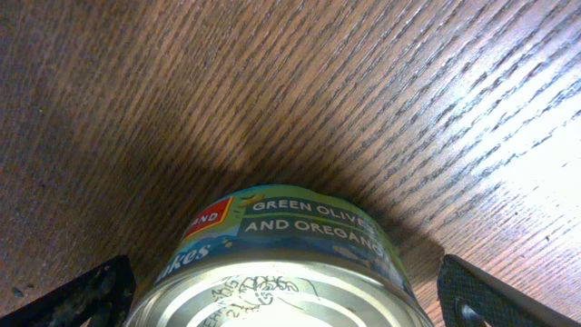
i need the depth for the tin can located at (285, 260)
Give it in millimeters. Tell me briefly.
Close to 58 millimetres.
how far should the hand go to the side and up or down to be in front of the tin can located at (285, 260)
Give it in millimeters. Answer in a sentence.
Slide 0 millimetres left and 29 millimetres up.
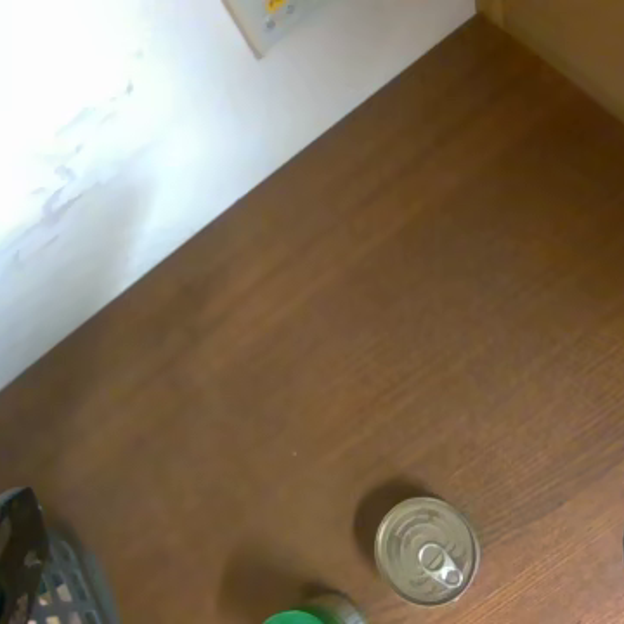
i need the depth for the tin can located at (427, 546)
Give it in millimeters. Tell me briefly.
Close to 412 millimetres.
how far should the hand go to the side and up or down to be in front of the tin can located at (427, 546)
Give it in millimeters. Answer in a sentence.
Slide 63 millimetres right and 258 millimetres down.
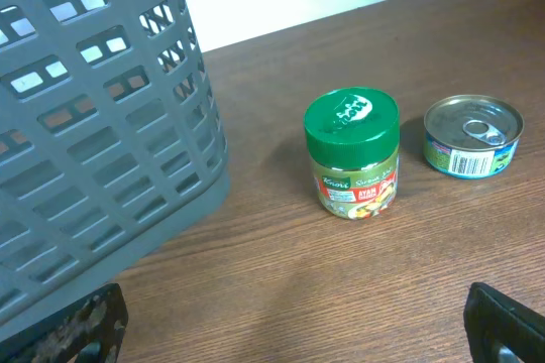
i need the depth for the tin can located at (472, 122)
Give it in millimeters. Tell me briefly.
Close to 274 millimetres.
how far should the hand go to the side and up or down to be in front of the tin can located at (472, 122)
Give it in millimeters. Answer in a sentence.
Slide 146 millimetres right and 2 millimetres up.
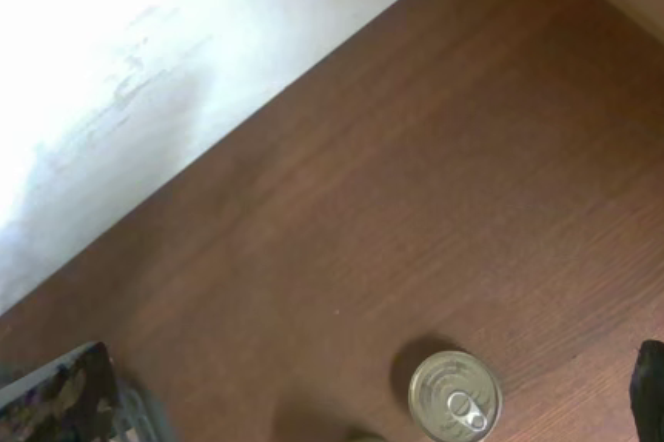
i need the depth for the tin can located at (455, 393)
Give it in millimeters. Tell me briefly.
Close to 413 millimetres.
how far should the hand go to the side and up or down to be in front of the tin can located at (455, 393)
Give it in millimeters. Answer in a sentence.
Slide 63 millimetres right and 257 millimetres down.
